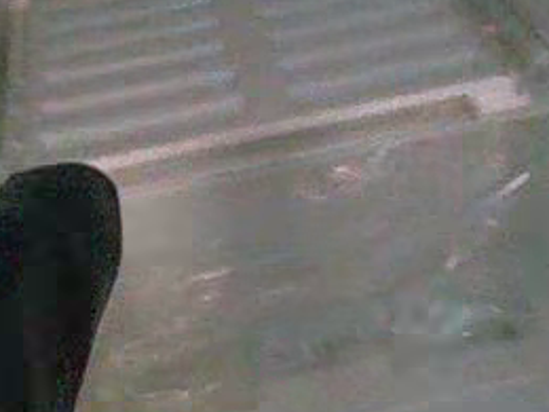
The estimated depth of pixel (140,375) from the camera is 62.8 cm.
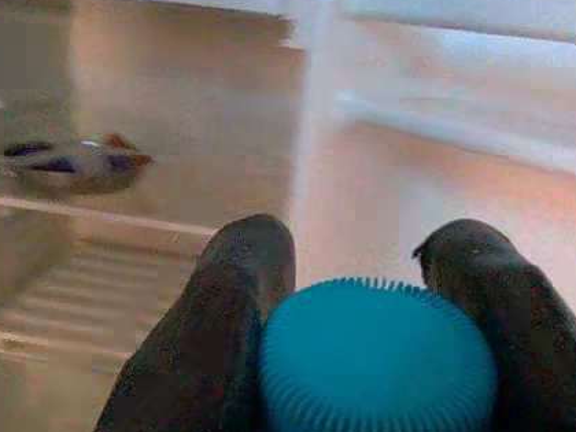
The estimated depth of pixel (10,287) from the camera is 64.1 cm.
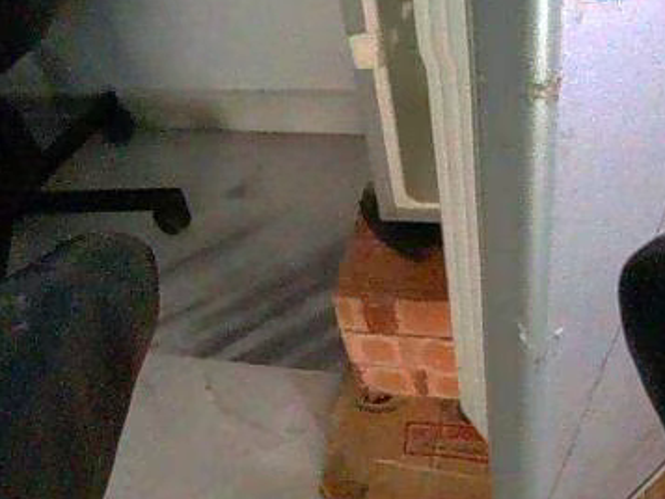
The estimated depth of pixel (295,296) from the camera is 109.7 cm.
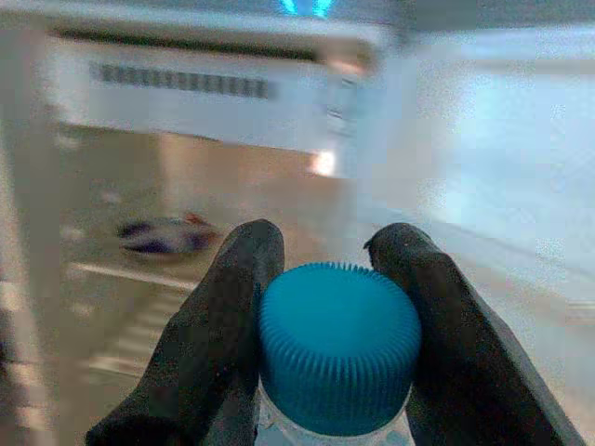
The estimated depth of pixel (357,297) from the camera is 7.1 cm.
